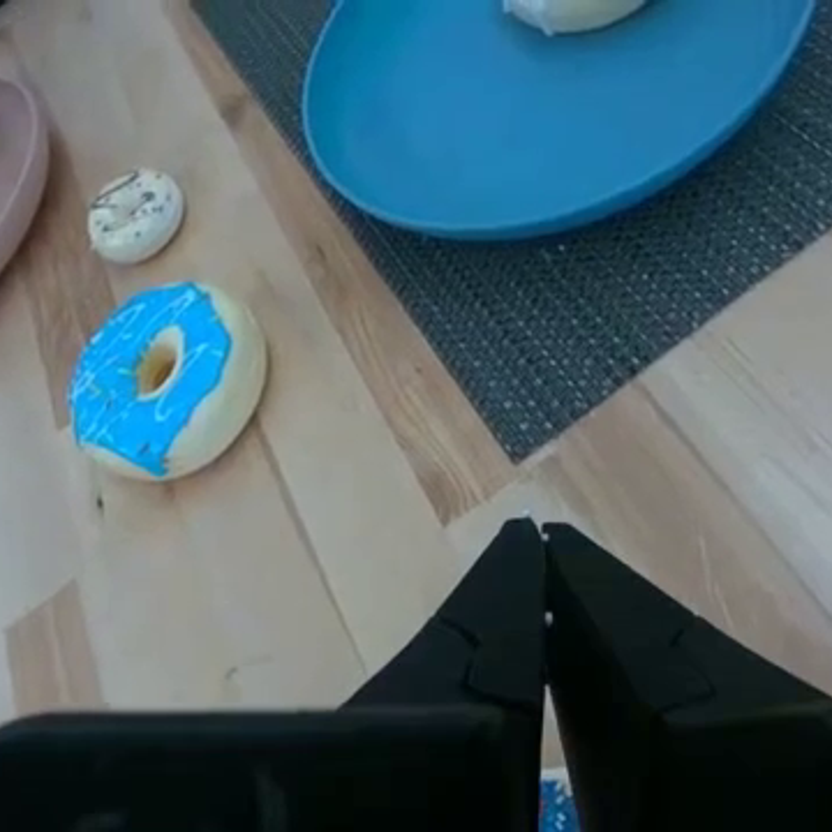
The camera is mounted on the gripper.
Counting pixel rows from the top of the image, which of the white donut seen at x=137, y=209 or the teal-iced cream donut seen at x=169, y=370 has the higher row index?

The teal-iced cream donut.

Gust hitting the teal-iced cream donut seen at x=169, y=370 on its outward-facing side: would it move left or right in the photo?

Right.

